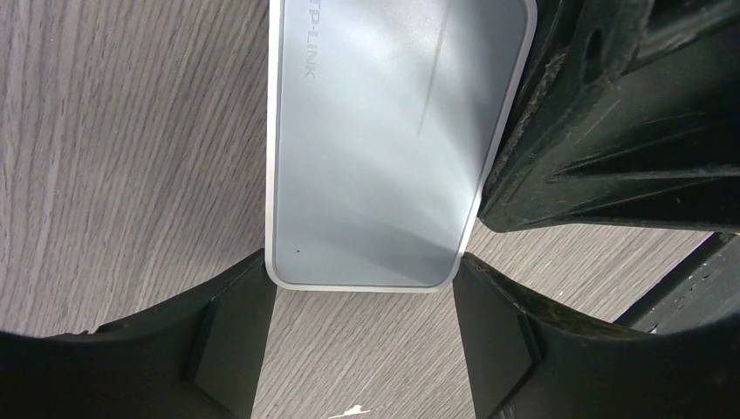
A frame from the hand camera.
<question>Order the point at (208, 34) and the point at (520, 346) by distance to the camera: which is closest?</question>
<answer>The point at (520, 346)</answer>
<question>Is it the point at (400, 183) or the point at (278, 24) that's farther from the camera?</question>
<answer>The point at (400, 183)</answer>
<question>How far into the scene is the point at (299, 64), counting from the camera? Use m.</question>
<answer>0.095 m</answer>
<question>Measure the point at (186, 385) to the point at (299, 64), straight line. Use m.</question>
<answer>0.077 m</answer>
<question>How far from the camera would you say the point at (119, 70) is? Use m.</question>
<answer>0.110 m</answer>
<question>What distance is there between the point at (119, 70) and the point at (278, 24)? Use m.</question>
<answer>0.056 m</answer>
